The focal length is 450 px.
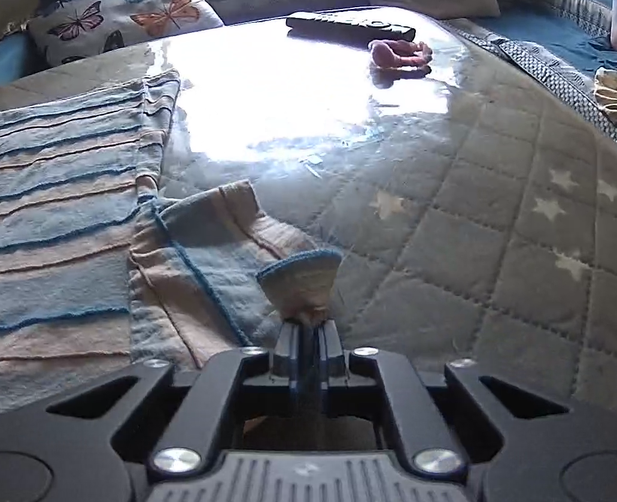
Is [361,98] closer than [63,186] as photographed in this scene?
No

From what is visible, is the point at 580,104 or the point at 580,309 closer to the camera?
the point at 580,309

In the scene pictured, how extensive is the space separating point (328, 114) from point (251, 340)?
0.703ft

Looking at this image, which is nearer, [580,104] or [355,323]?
[355,323]

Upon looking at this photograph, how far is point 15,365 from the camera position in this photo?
17.8 centimetres

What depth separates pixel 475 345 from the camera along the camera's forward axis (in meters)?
0.184

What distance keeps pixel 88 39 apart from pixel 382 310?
147.7cm

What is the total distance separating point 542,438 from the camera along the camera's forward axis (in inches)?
2.28

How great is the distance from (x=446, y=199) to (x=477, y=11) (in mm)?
1807

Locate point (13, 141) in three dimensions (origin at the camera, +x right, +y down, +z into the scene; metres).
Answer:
(-0.278, -0.099, 0.343)

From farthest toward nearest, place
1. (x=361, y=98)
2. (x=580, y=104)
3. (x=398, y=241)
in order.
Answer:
(x=580, y=104), (x=361, y=98), (x=398, y=241)

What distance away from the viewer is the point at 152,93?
381 millimetres

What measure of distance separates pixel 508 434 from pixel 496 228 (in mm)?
196

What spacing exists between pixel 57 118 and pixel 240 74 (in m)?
0.189

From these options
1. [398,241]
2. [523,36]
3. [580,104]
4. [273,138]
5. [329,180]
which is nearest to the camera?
[398,241]

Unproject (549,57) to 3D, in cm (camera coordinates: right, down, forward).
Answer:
(83.9, -65.6, 127.0)

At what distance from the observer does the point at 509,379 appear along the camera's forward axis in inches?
3.16

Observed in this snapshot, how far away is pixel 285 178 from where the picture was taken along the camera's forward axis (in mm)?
280

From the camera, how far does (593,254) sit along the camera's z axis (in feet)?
0.705

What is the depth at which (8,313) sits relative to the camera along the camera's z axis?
199mm

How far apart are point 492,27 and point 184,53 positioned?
152.0 centimetres

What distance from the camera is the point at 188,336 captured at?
18.7cm

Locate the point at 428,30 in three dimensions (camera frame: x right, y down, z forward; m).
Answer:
(0.153, -0.276, 0.497)
